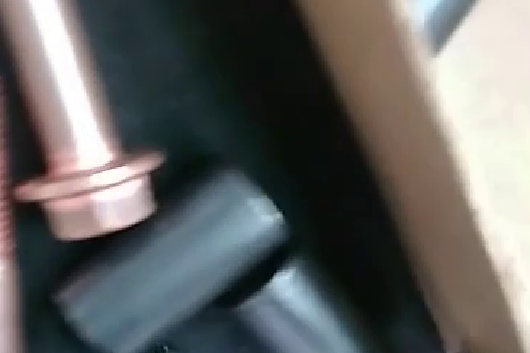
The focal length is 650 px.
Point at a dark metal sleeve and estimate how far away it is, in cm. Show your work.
Location: (177, 263)
Endpoints: (144, 226), (202, 306)
Span in the image = √((202 − 144)² + (306 − 226)²) = 99 px
Actual span ≈ 1.7 cm
Distance from the camera = focal length × actual span ÷ span in the image = 650 × 1.7 ÷ 99 = 11.2 cm
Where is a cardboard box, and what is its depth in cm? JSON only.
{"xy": [523, 150], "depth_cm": 12.5}
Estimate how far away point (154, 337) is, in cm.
11.2
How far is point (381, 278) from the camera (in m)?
0.13
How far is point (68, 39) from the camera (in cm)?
9.5
